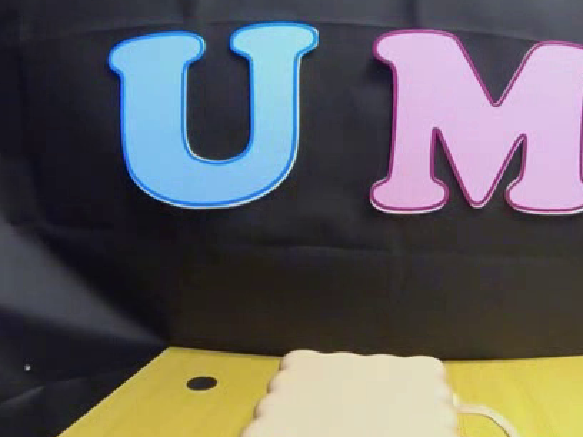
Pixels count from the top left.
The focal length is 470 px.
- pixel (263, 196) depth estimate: 72 centimeters.
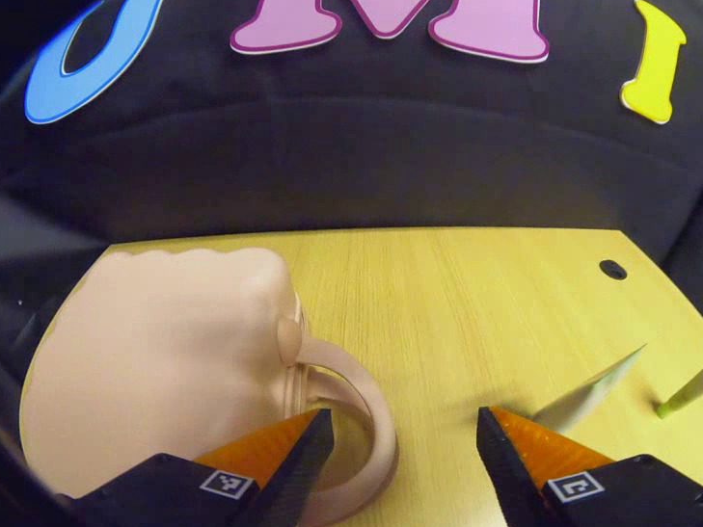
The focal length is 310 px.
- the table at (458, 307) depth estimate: 36 centimeters.
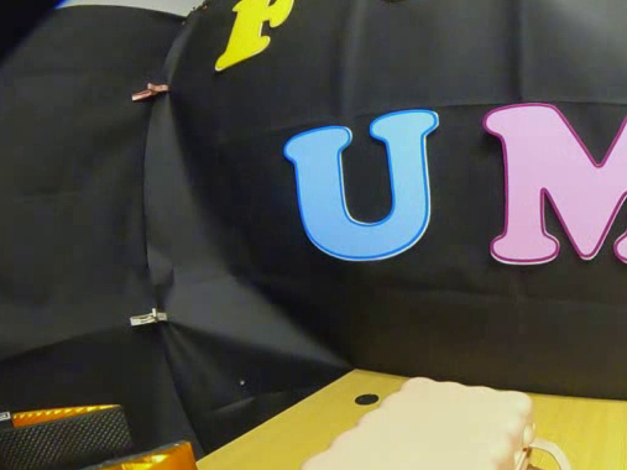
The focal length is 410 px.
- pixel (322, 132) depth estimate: 80 centimeters.
